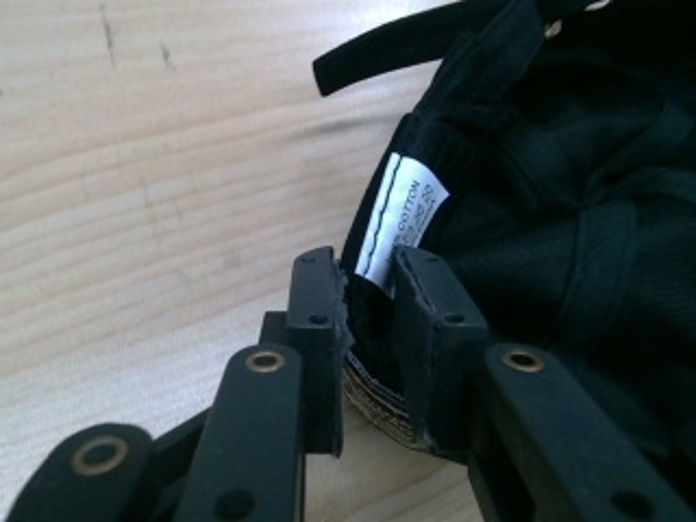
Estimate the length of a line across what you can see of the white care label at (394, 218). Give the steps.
Physical span ≈ 2.8 cm
Edges: (362, 274), (425, 165)
Apparent span = √((425 − 362)² + (274 − 165)²) = 126 px
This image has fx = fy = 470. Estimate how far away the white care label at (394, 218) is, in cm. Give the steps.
Depth = focal length × physical span / apparent span = 470 × 2.8 / 126 = 10.4 cm
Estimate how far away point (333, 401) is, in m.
0.077
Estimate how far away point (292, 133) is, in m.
0.182
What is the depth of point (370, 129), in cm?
18.8
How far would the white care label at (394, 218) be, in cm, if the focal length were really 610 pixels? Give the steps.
Depth = focal length × physical span / apparent span = 610 × 2.8 / 126 = 13.6 cm
